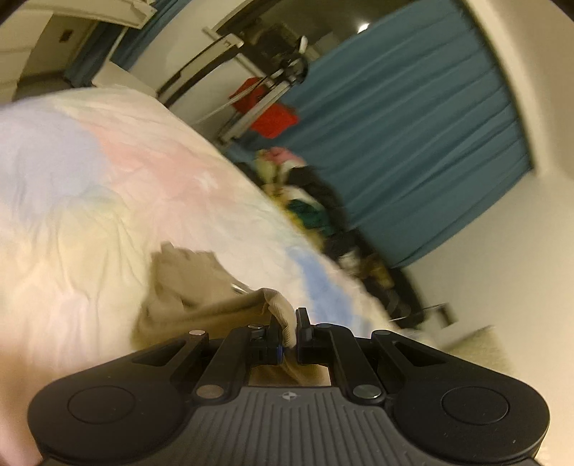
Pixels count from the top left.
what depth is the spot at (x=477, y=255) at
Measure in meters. ~1.74 metres
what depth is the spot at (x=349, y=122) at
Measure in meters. ~1.56 metres
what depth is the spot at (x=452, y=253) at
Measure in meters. ~1.94 metres
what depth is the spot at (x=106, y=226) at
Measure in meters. ~0.28 metres
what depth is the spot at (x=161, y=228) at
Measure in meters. ~0.38 metres
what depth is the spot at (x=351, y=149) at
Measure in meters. ~1.66 metres
